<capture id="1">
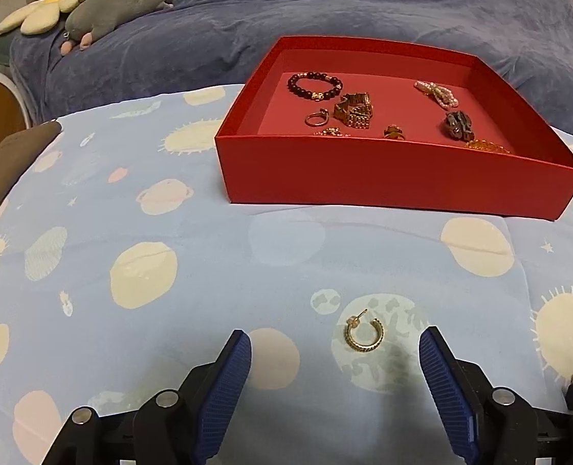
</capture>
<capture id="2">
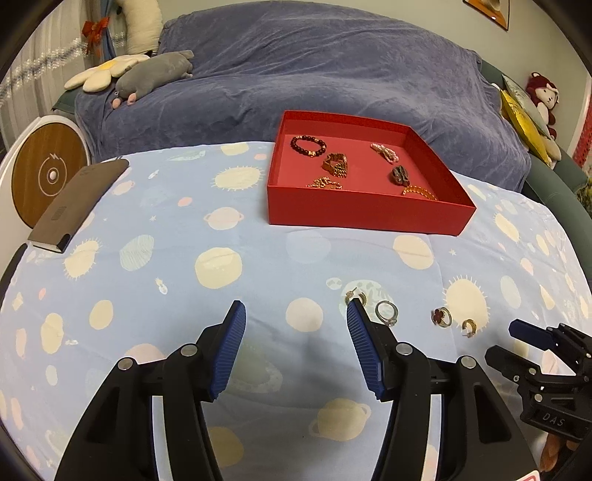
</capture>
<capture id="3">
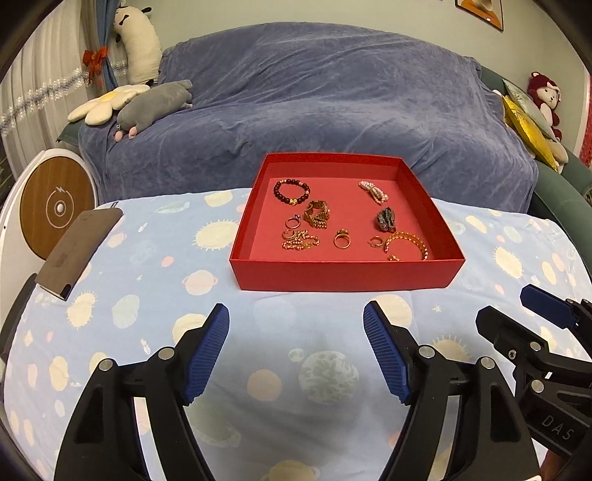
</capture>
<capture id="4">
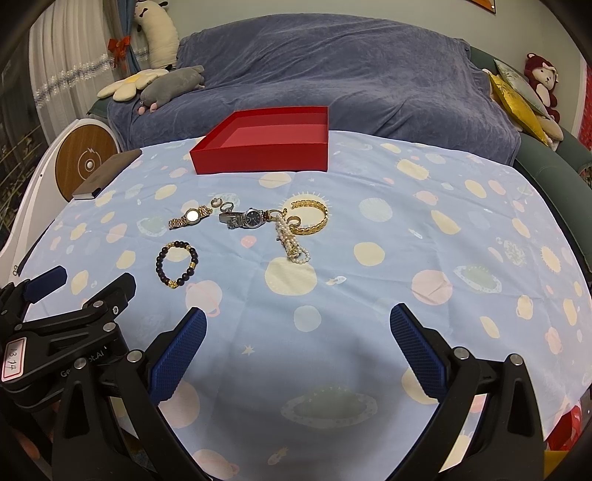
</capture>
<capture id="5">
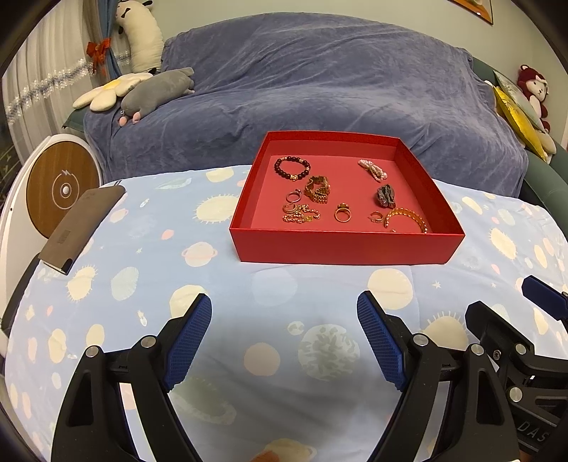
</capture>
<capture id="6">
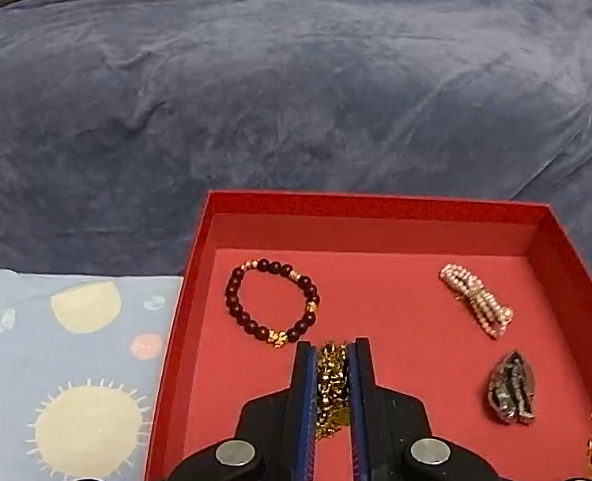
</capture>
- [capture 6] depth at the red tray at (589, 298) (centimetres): 26
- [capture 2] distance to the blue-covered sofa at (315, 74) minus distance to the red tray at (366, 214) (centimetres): 57
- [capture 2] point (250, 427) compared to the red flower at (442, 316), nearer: point (250, 427)
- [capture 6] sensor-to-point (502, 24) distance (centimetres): 82
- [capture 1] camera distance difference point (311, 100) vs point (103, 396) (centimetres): 17
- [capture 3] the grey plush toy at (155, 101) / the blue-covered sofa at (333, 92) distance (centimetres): 83
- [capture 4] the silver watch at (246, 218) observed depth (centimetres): 27
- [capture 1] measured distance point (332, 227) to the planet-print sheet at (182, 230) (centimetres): 9
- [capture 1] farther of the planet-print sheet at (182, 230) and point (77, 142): point (77, 142)
